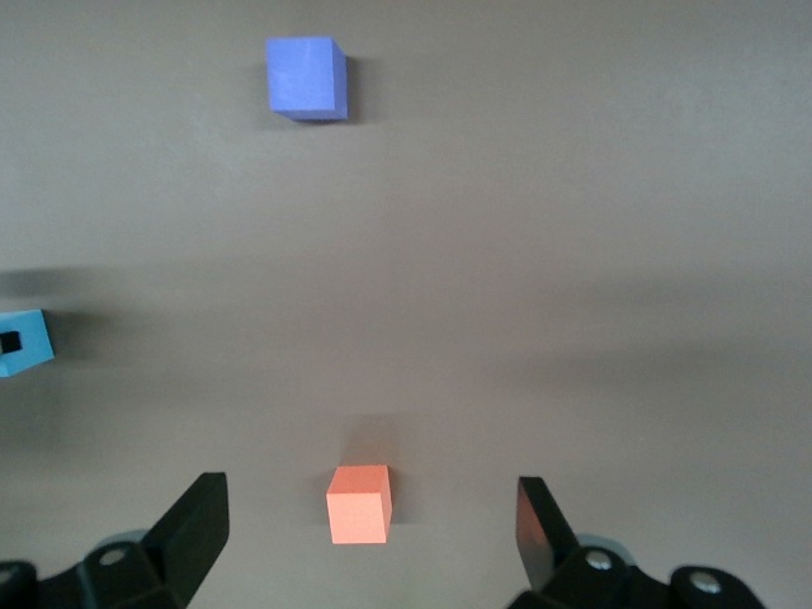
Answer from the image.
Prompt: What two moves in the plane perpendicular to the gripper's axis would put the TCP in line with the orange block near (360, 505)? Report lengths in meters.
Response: Left: 0.038 meters and down: 0.196 meters

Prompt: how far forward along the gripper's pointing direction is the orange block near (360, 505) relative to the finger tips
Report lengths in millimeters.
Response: 344 millimeters

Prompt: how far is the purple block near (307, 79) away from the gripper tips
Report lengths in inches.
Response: 14.9 inches

